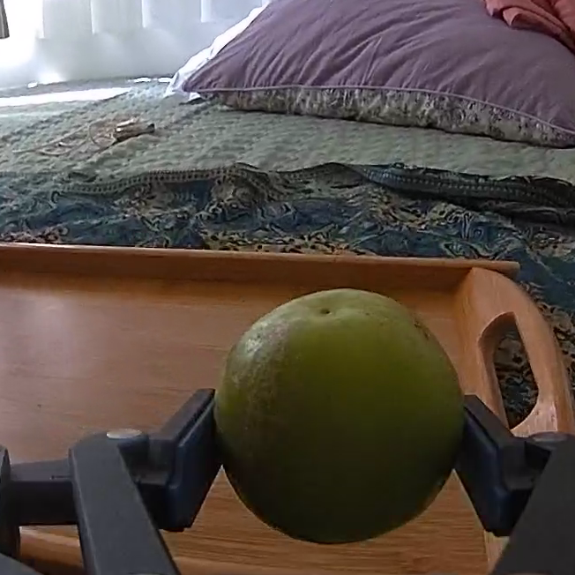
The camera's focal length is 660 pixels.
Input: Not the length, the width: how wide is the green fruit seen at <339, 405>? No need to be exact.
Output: 4 cm
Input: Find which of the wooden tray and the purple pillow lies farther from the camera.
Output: the purple pillow
